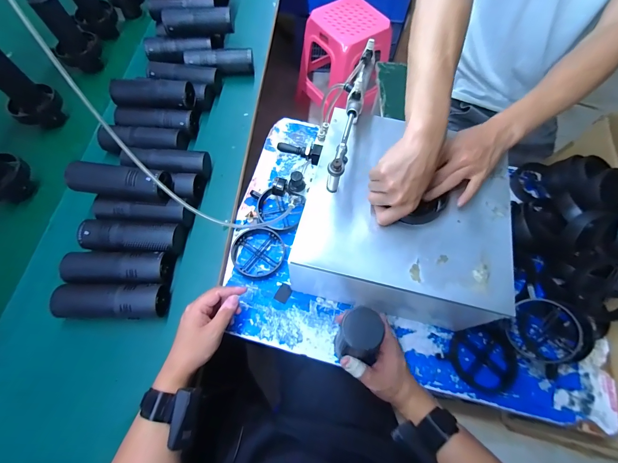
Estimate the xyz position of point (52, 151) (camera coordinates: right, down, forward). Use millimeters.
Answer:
(-612, -192, 718)

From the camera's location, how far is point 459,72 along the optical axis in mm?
696

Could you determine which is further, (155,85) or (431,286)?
(155,85)

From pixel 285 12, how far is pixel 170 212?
61.05 inches

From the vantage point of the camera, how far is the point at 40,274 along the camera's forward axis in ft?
1.77

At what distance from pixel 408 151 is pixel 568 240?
0.35 m

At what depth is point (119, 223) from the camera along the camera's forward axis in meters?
0.52

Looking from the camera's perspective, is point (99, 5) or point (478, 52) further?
point (99, 5)

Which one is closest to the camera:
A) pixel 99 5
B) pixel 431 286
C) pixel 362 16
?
pixel 431 286

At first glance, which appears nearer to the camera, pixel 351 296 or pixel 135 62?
pixel 351 296

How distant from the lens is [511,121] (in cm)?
44.0

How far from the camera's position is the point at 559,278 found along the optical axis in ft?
1.78

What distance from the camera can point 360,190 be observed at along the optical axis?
0.47 meters

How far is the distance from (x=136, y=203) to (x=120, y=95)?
25.6 cm

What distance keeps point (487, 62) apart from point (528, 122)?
0.28m

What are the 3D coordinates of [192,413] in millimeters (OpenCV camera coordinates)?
(-153, 238, 394)

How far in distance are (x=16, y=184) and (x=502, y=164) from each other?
878 millimetres

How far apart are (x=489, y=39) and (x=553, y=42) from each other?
113mm

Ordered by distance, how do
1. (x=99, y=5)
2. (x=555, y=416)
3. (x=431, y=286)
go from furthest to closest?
(x=99, y=5)
(x=555, y=416)
(x=431, y=286)

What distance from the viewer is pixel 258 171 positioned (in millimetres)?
672

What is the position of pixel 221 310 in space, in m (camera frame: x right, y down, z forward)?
(-0.134, 0.122, 0.464)

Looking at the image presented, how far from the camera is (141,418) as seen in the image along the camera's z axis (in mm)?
405

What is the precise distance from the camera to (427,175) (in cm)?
38.8
